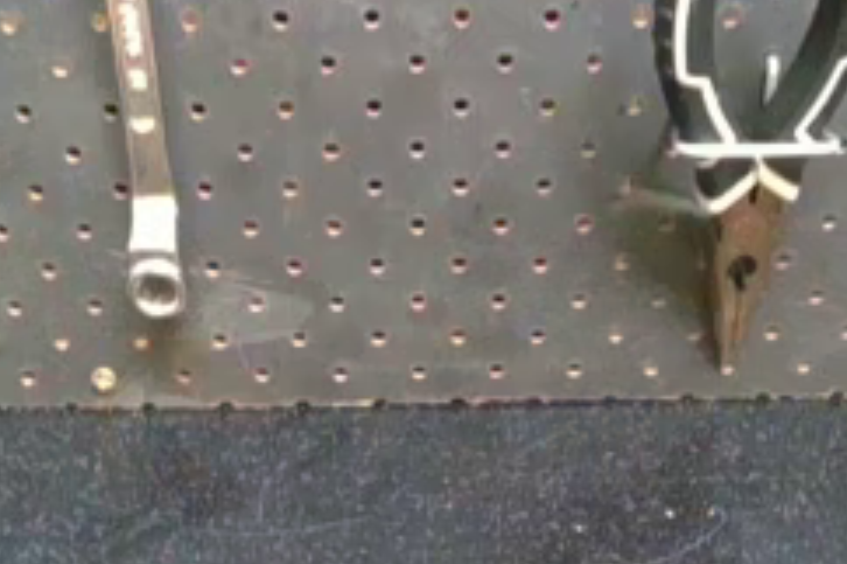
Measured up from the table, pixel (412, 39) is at twelve centimetres.
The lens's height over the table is twenty-three centimetres.
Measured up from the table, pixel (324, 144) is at nine centimetres.
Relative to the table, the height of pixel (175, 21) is thirteen centimetres.
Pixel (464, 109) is ten centimetres above the table.
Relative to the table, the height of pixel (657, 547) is zero centimetres.
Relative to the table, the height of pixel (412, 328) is three centimetres.
